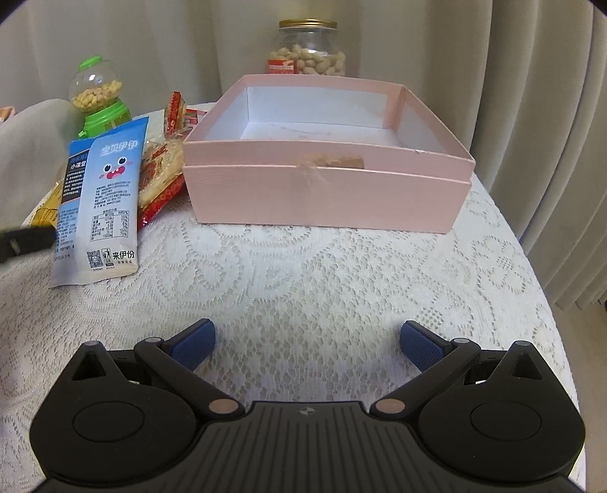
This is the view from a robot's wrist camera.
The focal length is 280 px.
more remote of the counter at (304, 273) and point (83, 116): point (83, 116)
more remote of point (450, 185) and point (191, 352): point (450, 185)
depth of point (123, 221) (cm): 18.0
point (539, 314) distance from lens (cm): 15.2
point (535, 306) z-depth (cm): 15.6
